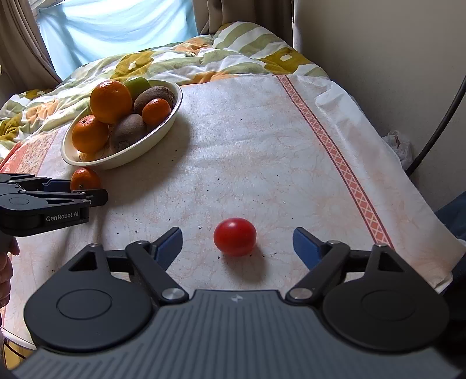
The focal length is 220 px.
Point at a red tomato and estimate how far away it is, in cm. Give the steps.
Location: (234, 236)
Endpoints: (213, 237), (256, 237)
Apparent size = 256 - 213 = 43 px
True size ≈ 3.4 cm
Depth = focal length · true size / apparent size = 220 · 3.4 / 43 = 17.4 cm
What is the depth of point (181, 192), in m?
0.22
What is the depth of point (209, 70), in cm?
75.6
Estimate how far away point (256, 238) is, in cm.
18.1
